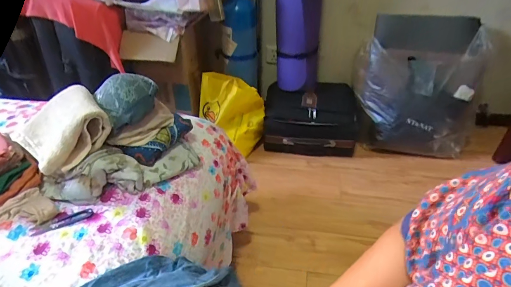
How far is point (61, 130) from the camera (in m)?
0.60
